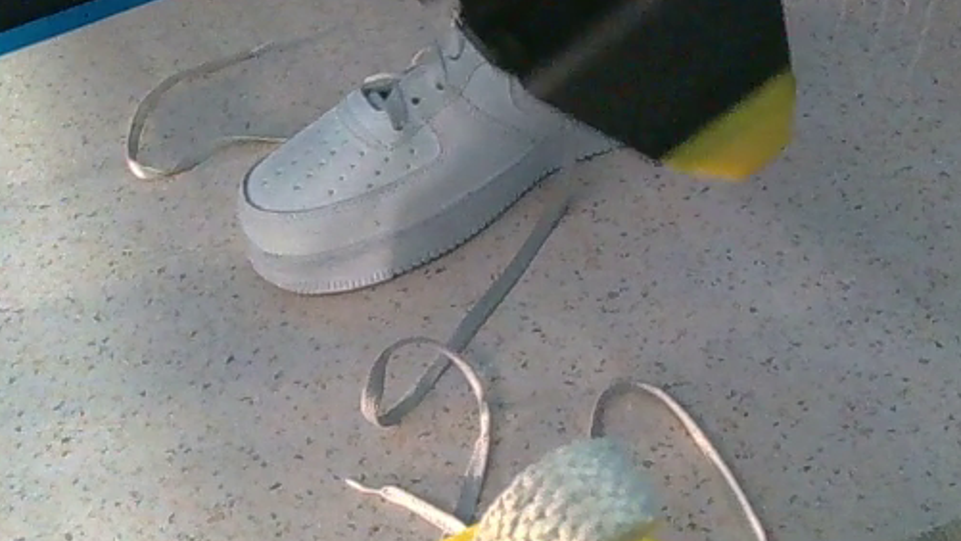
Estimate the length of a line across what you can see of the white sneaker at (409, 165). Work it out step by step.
Real span ≈ 8.8 cm
Endpoints: (360, 88), (460, 245)
Span in pixels = √((460 - 360)² + (245 - 88)²) = 186 px
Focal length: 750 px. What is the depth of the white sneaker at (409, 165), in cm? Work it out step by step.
Distance from the camera = focal length · real span / span in pixels = 750 · 8.8 / 186 = 35.5 cm
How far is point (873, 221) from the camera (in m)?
0.363
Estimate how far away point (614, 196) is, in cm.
39.1
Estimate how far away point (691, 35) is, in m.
0.156
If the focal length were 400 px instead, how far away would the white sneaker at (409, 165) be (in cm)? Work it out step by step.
Distance from the camera = focal length · real span / span in pixels = 400 · 8.8 / 186 = 18.9 cm
